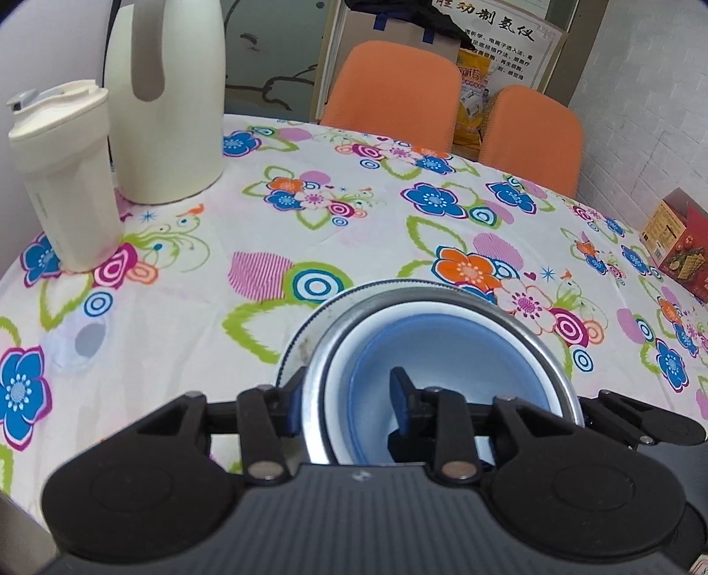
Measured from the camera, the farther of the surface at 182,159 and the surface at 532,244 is the surface at 532,244.
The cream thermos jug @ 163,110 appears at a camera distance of 211 mm.
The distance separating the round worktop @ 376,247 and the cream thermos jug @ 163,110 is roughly 233 mm.
